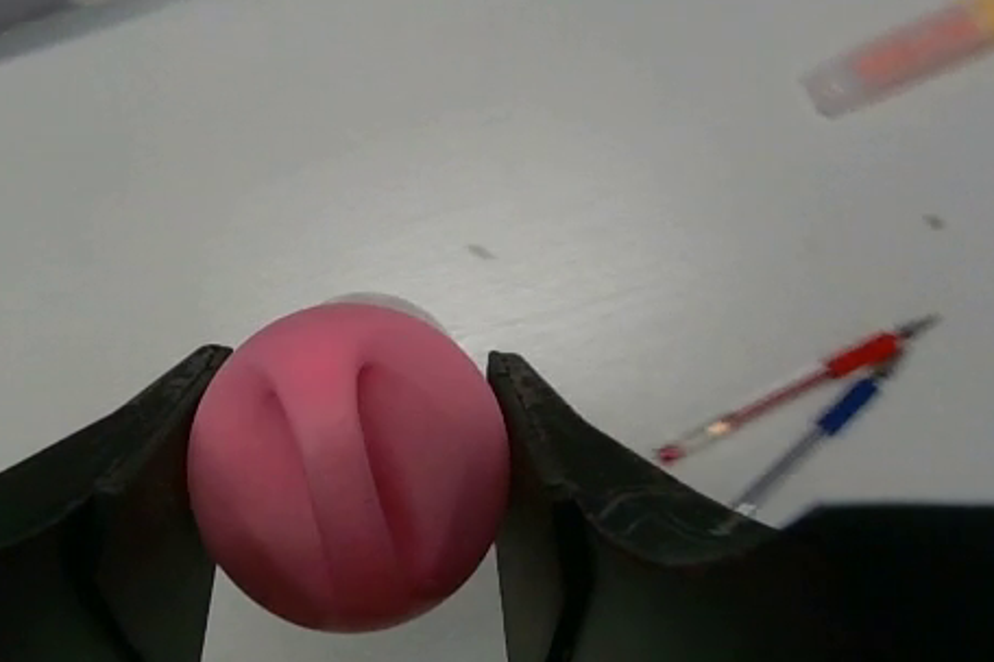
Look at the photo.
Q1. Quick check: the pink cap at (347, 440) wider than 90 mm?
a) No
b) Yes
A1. a

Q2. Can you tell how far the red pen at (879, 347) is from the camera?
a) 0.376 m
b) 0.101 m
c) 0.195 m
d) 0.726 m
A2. a

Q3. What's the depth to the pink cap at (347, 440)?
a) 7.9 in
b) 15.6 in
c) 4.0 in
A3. c

